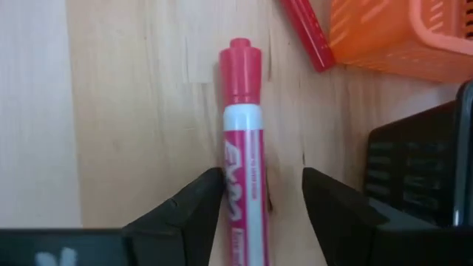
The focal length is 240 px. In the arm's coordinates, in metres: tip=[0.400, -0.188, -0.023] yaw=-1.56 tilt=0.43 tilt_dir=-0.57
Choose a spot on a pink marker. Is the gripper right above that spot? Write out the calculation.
Pink marker: at (244, 162)
Going straight down, the gripper lands at: (260, 175)
Gap right in the picture ≈ -0.014 m
Gap up in the picture ≈ 0.009 m
Picture right, in the arm's axes = (cos(yaw), sin(yaw)) = (cos(-1.56), sin(-1.56)) = (0.011, -1.000)
Picture up, in the arm's axes = (-sin(yaw), cos(yaw)) = (1.000, 0.011)
Move = gap right * picture right + gap up * picture up = -0.014 * (0.011, -1.000) + 0.009 * (1.000, 0.011) = (0.009, 0.014) m
New position = tip + move = (0.400, -0.188) + (0.009, 0.014) = (0.409, -0.174) m
Length of the move = sqrt(0.009^2 + 0.014^2) = 0.017 m
Lined up (within 0.02 m)? 0.017 < 0.02, so yes
